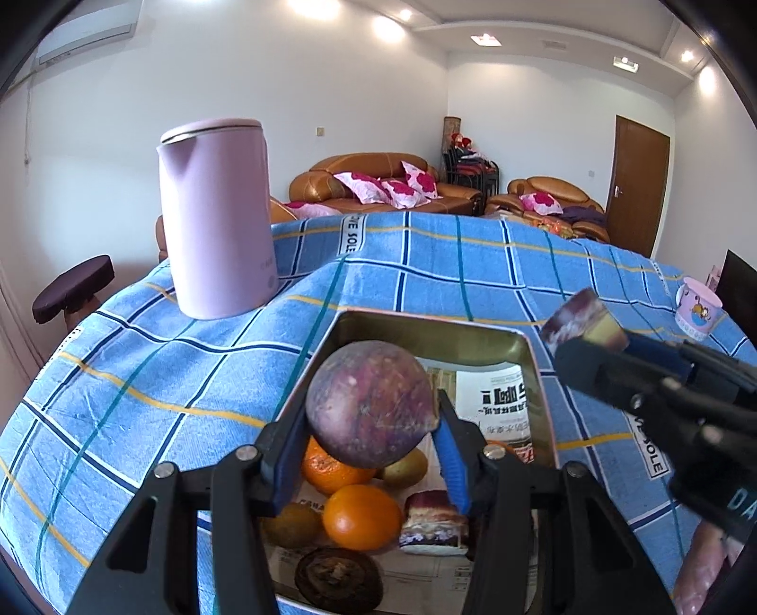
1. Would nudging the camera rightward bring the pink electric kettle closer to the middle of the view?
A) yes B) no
B) no
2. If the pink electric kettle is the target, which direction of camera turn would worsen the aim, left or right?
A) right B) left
A) right
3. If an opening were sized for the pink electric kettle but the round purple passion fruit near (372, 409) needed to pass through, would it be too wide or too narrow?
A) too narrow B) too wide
B) too wide
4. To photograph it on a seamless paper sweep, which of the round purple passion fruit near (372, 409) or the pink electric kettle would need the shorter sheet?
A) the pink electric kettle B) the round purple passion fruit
B) the round purple passion fruit
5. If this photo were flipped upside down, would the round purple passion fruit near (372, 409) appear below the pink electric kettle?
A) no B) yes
A) no
